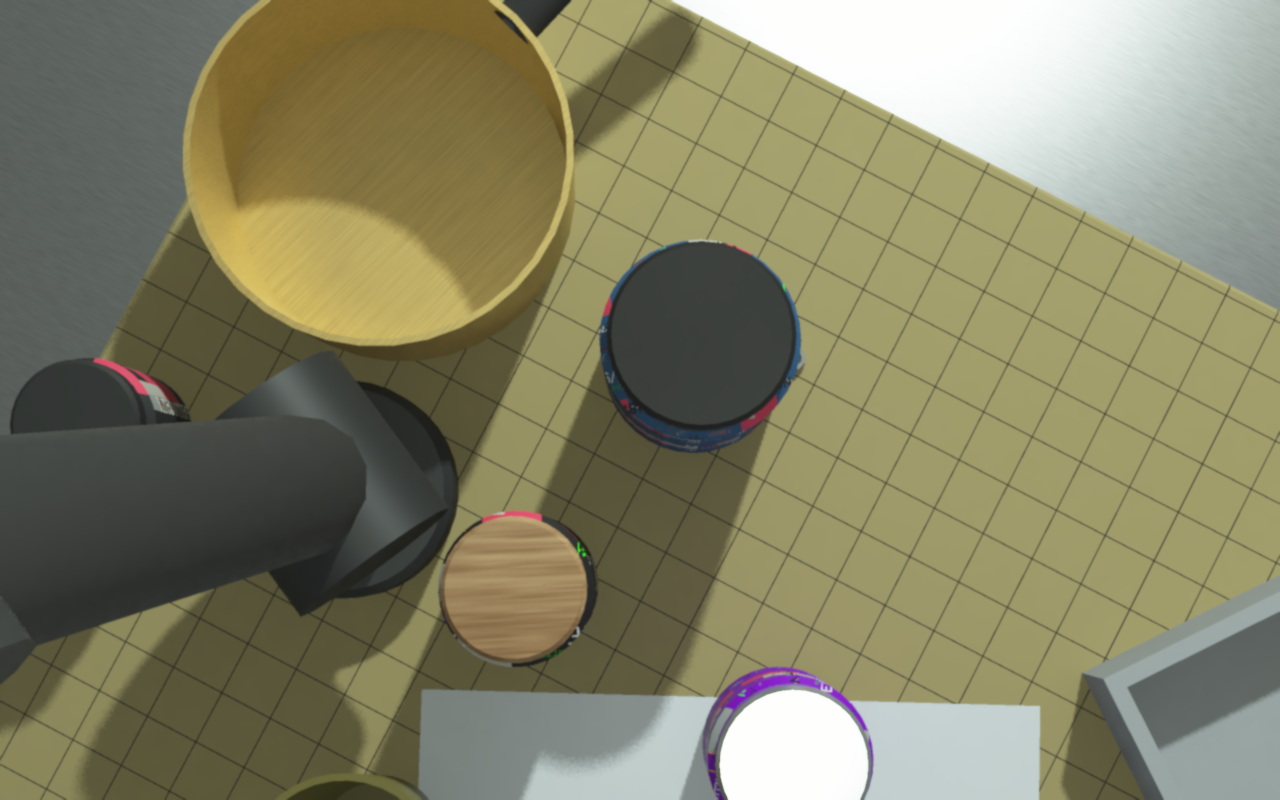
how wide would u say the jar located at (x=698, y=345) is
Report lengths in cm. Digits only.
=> 9.0
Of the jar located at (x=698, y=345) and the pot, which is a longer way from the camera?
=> pot
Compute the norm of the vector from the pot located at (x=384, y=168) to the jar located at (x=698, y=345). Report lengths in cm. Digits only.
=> 21.8
